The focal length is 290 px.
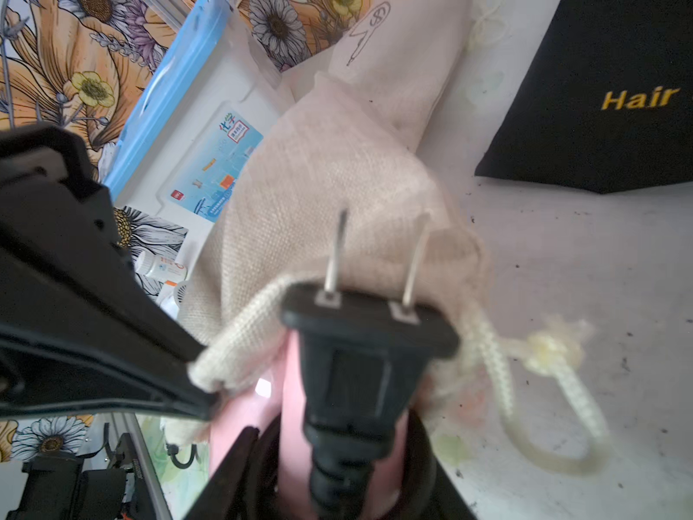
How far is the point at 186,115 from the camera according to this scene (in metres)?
0.374

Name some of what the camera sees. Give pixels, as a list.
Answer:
- black plug (366, 333)

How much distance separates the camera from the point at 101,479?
14.13 inches

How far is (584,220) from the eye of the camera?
0.672 ft

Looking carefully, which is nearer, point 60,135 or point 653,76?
point 60,135

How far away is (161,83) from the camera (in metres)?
0.404

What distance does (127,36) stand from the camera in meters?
0.560

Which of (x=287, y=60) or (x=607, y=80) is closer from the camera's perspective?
(x=607, y=80)

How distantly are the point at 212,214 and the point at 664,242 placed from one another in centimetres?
53.5

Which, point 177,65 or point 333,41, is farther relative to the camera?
point 333,41

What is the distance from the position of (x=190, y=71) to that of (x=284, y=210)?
1.146 feet

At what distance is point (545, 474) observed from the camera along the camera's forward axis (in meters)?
0.167

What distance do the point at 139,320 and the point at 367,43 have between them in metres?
0.321

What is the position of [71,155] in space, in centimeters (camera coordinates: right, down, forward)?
(-11.1, -3.9, 11.1)

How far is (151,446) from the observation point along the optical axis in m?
0.410

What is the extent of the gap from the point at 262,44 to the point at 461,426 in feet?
2.331

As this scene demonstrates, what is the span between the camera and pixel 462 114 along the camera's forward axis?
298mm

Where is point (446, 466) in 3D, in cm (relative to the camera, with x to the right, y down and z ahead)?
(6.6, 12.8, 19.4)
